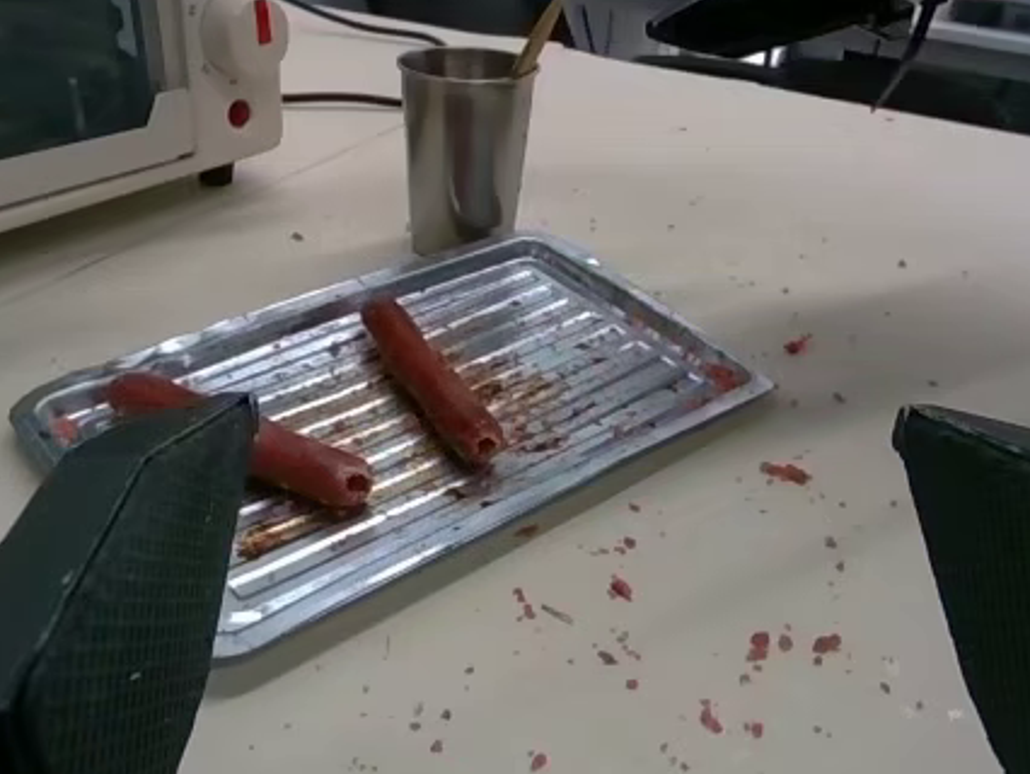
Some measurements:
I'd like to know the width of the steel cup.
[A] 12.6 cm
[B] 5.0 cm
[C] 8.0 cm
[B]
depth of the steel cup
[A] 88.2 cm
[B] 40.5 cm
[B]
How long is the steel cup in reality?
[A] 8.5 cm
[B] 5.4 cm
[A]
